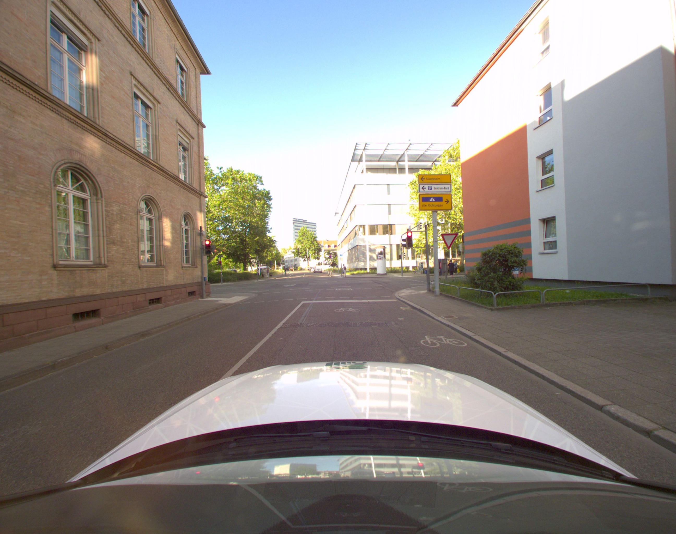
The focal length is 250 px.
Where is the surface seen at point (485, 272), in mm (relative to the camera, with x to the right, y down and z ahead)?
(5193, 260, 9214)

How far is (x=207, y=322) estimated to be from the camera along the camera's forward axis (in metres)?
8.13

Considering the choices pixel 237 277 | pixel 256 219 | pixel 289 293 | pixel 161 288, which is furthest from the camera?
pixel 237 277

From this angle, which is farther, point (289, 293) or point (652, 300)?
point (289, 293)

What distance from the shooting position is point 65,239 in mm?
7015

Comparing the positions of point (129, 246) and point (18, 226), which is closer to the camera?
point (18, 226)

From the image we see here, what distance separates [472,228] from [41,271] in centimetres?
1874

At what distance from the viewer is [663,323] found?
5100mm

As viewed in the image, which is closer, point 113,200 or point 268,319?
point 268,319

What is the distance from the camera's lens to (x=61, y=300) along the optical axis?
21.3 ft

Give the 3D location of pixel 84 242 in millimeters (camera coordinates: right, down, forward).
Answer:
(-7765, -670, 7605)

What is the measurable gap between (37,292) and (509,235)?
17.5m

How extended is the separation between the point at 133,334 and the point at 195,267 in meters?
7.87

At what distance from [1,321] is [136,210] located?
5199 millimetres

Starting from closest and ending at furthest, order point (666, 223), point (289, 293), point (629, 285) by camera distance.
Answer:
point (666, 223) < point (629, 285) < point (289, 293)

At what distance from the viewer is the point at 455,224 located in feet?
120

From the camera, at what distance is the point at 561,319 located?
5959 mm

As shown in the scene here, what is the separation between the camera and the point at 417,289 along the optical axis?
48.3 feet

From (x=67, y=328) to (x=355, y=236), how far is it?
44763 millimetres

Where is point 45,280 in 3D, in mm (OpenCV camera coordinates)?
(-7197, 369, 6121)

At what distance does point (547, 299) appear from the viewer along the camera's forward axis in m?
7.81

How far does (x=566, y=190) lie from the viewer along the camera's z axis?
10086 millimetres

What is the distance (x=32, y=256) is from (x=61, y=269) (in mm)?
717
